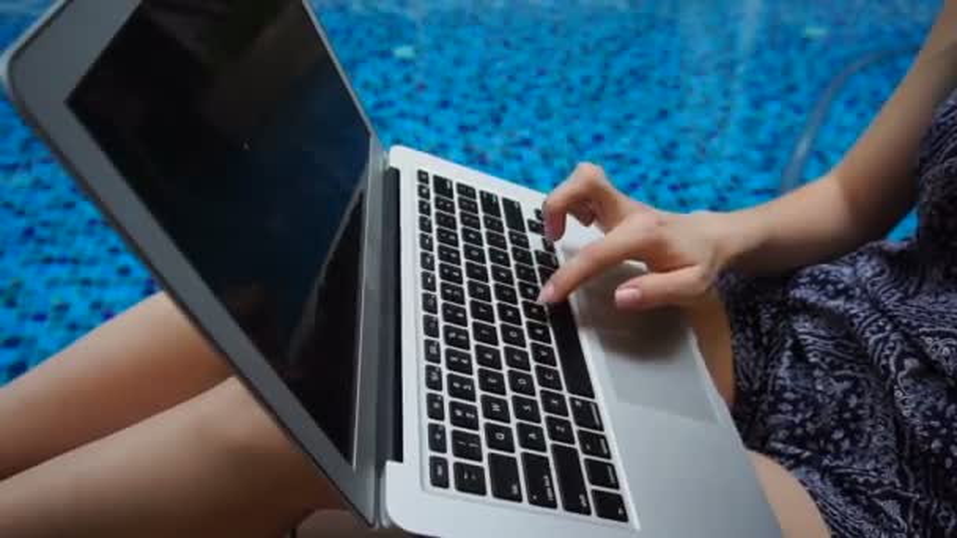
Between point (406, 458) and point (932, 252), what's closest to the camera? point (406, 458)
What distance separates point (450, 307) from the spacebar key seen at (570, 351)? about 84 millimetres
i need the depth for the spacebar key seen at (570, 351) about 812 millimetres
